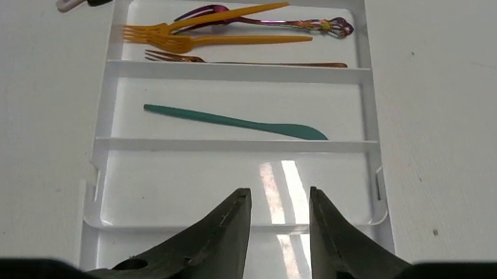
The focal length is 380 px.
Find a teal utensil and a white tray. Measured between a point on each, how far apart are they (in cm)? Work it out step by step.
Teal utensil: at (300, 131), depth ≈ 39.0 cm
White tray: at (166, 169), depth ≈ 36.2 cm
Offset across the image ≈ 13.6 cm
Depth offset = 39.0 - 36.2 = 2.8 cm
Straight-line distance = sqrt(offset across the image^2 + depth offset^2) = sqrt(13.6^2 + 2.8^2) = 13.9 cm
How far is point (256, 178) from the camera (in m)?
0.370
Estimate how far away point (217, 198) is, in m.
0.360
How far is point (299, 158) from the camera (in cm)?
38.2
